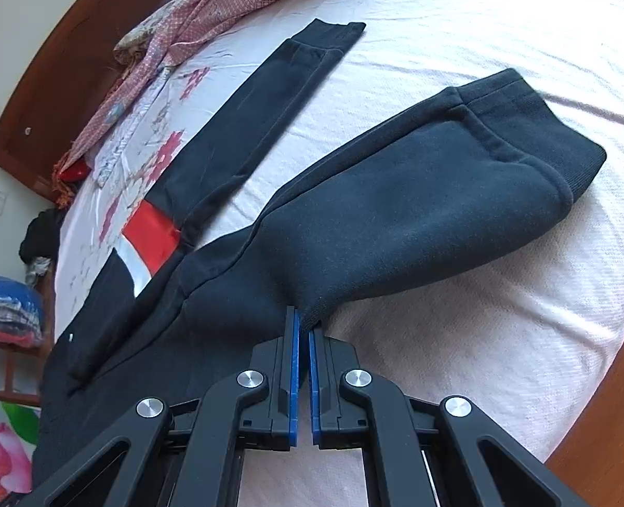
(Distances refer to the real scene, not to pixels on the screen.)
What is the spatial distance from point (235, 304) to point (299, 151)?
0.482 feet

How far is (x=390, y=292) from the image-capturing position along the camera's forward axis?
0.490 feet

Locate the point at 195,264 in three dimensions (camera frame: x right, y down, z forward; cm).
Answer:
(-10.1, 1.0, 26.5)

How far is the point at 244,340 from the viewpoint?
0.204 metres

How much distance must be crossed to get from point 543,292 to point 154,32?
4.533 ft

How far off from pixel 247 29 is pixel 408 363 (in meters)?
0.656

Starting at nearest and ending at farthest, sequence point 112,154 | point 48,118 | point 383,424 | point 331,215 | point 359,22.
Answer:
point 383,424, point 331,215, point 359,22, point 112,154, point 48,118

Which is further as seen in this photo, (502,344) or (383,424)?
(502,344)

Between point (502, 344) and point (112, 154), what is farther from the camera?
point (112, 154)

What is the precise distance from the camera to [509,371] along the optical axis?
132 millimetres

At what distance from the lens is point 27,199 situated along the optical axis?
1.296m

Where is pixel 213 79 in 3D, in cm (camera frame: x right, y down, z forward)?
(-18.1, -31.8, 50.7)

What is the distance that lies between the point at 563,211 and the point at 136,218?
0.488m

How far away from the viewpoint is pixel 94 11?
1071mm

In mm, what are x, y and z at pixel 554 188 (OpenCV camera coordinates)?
(120, -30, 122)

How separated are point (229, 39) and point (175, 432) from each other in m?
0.728

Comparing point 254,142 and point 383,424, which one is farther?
point 254,142

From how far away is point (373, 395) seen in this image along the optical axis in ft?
0.237

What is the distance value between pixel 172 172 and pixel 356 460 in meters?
0.394

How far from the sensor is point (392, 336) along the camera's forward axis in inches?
6.85

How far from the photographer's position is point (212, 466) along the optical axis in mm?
50

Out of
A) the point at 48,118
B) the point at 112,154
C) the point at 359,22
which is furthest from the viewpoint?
the point at 48,118

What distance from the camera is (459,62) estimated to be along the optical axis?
204mm
